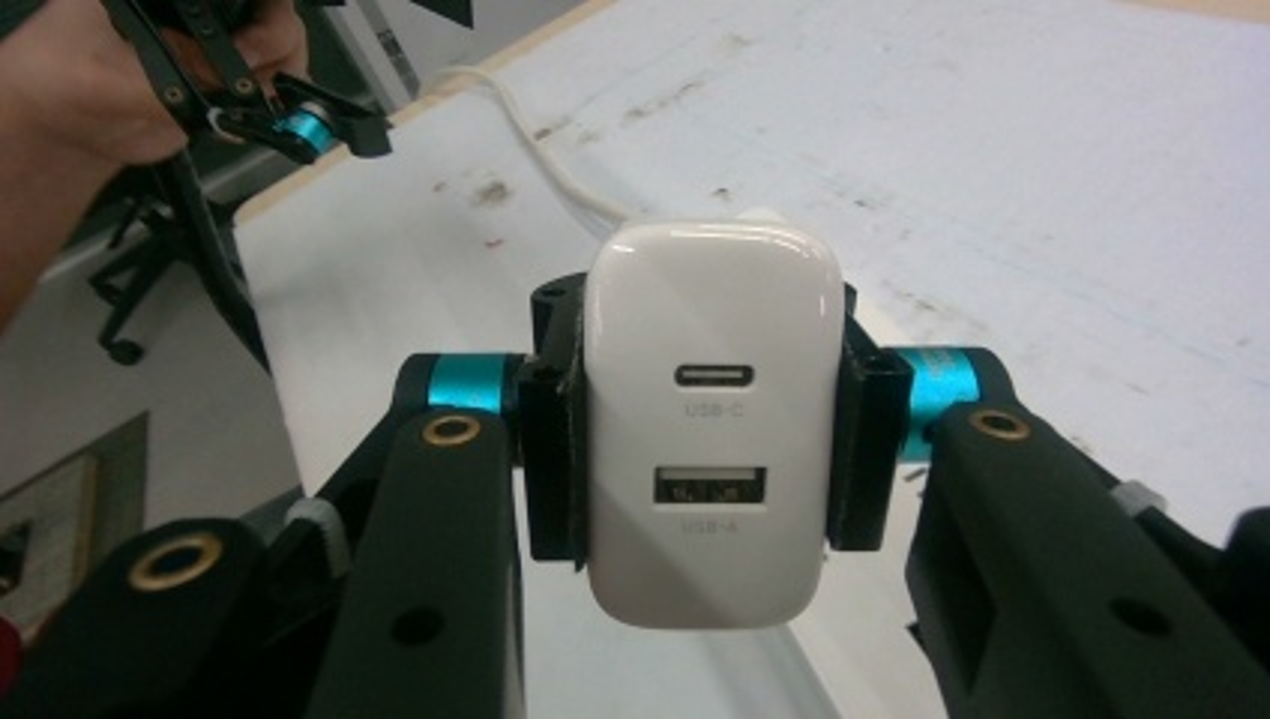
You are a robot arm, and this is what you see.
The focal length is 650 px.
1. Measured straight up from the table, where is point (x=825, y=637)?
Approximately 1.2 inches
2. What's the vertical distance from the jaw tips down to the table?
Approximately 5.1 inches
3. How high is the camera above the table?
Approximately 8.5 inches
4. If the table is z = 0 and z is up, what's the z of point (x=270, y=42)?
Approximately 6.0 inches
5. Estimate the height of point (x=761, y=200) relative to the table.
Approximately 0.0 inches
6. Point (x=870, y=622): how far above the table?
Approximately 1.2 inches
